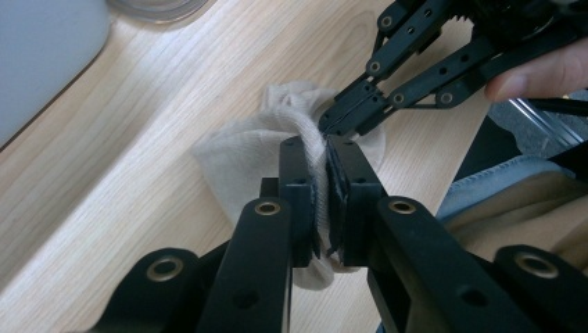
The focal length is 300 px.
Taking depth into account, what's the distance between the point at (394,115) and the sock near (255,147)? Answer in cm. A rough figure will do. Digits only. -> 13
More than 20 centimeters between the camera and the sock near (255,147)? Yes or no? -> No
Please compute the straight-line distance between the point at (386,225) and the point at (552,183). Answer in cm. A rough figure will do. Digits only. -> 31
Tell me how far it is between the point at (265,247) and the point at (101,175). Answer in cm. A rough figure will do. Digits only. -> 14
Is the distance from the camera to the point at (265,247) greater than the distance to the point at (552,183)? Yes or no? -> No
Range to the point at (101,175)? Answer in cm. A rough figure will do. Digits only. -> 16
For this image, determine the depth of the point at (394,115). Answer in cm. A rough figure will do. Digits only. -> 21
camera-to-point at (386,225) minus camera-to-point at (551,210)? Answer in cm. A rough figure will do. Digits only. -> -19
